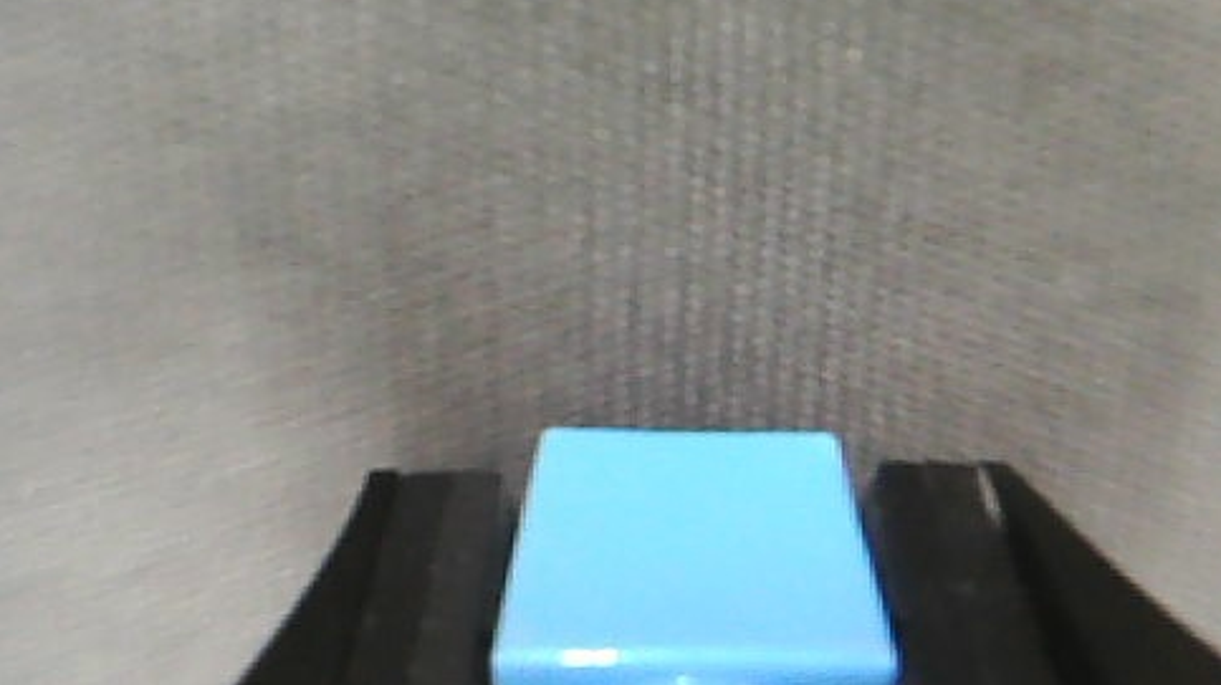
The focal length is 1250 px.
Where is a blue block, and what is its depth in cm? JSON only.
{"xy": [693, 645], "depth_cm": 8.6}
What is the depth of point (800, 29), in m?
0.110
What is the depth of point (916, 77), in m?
0.111
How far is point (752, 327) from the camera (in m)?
0.118
